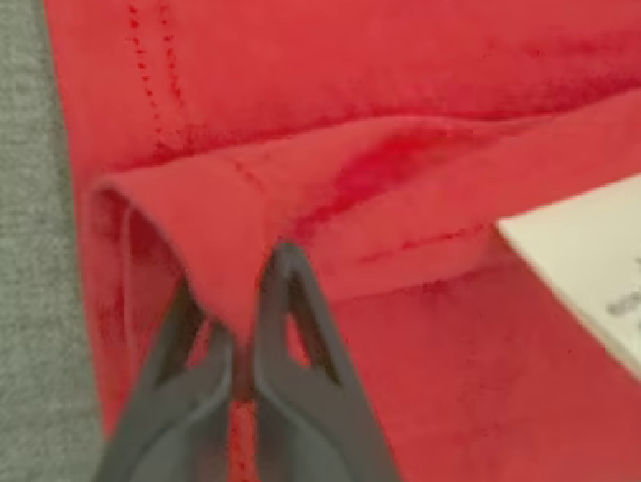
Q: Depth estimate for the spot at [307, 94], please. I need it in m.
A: 0.119 m
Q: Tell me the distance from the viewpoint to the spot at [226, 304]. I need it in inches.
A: 3.5 in
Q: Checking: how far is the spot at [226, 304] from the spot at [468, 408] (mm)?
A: 52 mm
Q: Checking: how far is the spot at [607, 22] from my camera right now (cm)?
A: 14.1 cm
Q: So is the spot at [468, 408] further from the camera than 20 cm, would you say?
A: no
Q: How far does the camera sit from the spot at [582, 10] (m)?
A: 0.140 m
